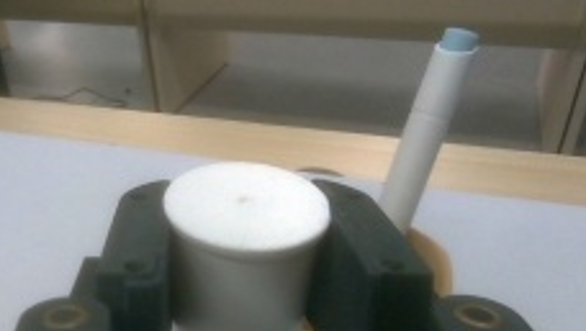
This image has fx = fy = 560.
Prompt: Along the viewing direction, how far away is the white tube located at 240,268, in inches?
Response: 3.2

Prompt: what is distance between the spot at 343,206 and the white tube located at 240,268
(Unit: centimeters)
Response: 2.2

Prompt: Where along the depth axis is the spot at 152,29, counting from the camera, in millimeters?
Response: 1695

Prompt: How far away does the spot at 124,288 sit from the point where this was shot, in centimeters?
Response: 6.8

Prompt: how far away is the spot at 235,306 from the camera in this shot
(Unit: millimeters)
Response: 83

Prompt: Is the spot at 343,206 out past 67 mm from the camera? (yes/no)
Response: Yes.

